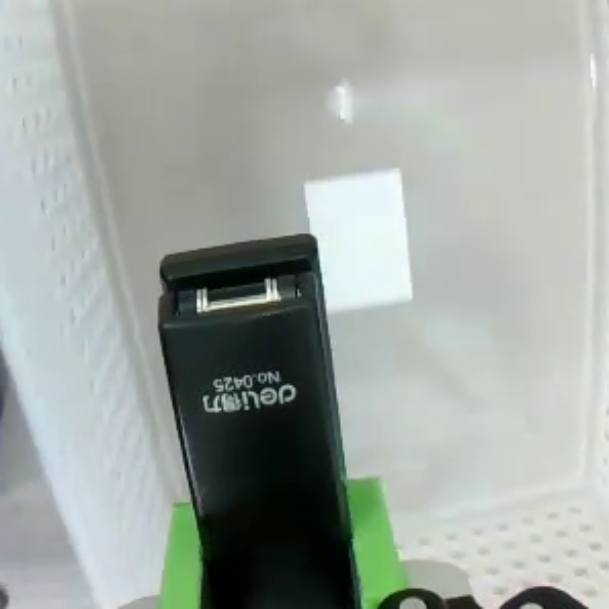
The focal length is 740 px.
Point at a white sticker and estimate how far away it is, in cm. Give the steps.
Location: (355, 212)
Edge pixels: (351, 174), (370, 306)
Size in the image = sqrt((370 - 351)^2 + (306 - 174)^2) = 133 px
Physical size ≈ 5.1 cm
Distance = focal length * physical size / size in the image = 740 * 5.1 / 133 = 28.4 cm
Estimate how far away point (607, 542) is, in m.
0.272
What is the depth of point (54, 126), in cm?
23.5
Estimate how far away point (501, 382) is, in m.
0.300
